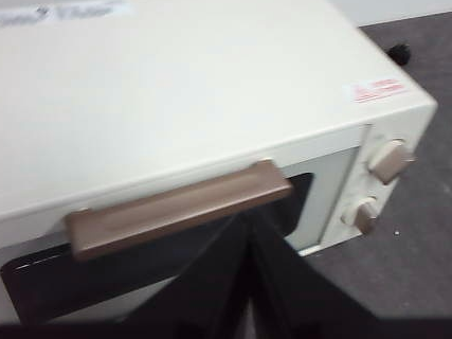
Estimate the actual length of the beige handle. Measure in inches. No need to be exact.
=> 5 in
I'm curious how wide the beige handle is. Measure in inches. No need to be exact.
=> 1 in
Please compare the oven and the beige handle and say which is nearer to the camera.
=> the beige handle
